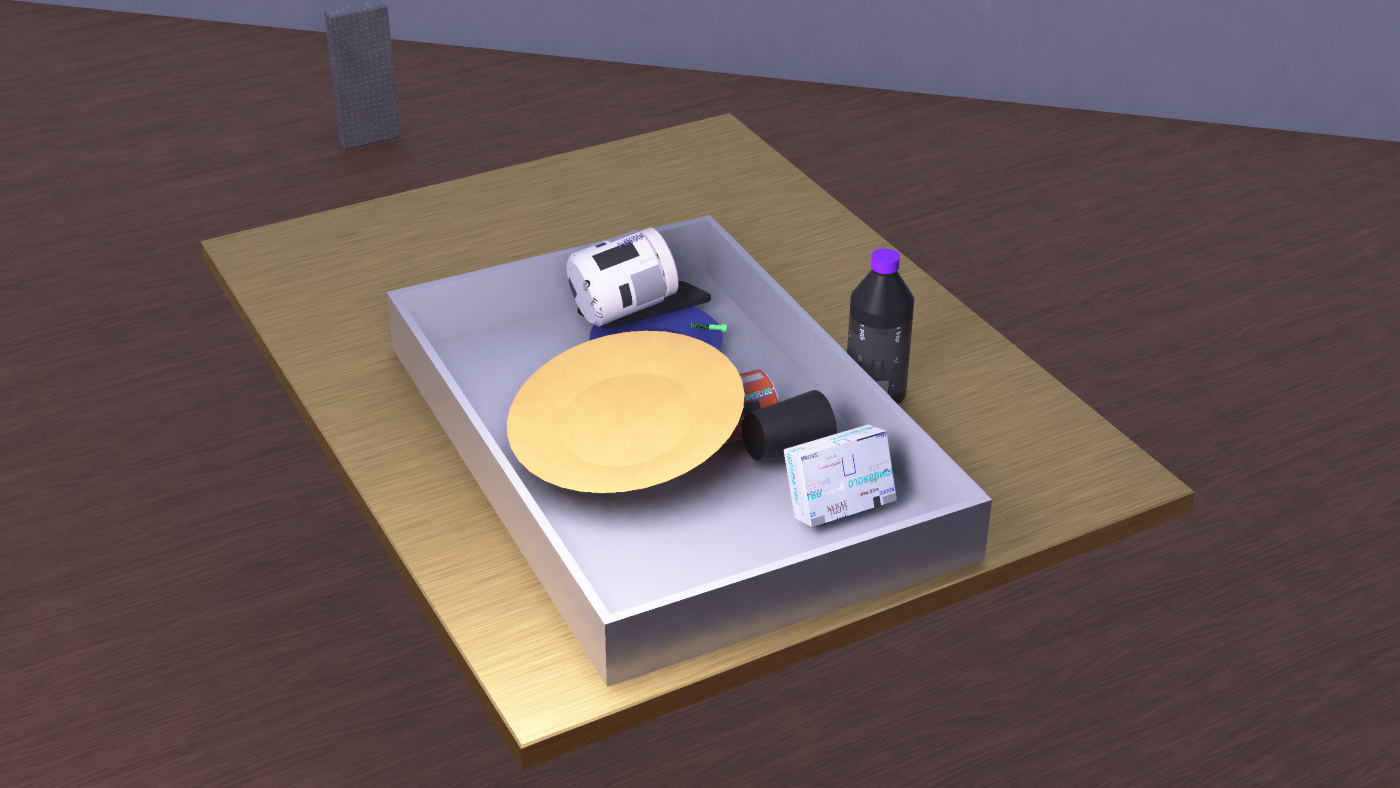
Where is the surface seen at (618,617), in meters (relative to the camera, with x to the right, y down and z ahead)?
(-0.071, 0.195, 1.597)

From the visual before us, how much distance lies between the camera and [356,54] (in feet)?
13.516

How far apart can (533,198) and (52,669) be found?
1143 mm

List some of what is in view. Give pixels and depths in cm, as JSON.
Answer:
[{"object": "cup", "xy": [787, 425], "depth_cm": 184.8}, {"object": "bottle", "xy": [882, 324], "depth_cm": 191.9}]

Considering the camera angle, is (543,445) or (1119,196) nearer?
(543,445)

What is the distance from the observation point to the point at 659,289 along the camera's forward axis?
2005mm

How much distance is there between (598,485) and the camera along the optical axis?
1.770 metres

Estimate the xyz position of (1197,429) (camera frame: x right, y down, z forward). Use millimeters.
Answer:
(914, 65, 3367)

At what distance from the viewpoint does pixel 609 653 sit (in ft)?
5.286

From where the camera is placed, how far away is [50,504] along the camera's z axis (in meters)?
3.164

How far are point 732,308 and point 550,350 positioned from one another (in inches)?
8.86

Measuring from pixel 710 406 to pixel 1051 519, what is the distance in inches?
14.13

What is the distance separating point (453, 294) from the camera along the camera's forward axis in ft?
6.752

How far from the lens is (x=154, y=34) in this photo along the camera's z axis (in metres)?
4.747

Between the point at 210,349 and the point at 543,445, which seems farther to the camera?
the point at 210,349

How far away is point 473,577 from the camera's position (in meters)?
1.752

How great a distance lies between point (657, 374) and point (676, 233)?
0.305 m

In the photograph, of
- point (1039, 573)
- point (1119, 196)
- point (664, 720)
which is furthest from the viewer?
point (1119, 196)
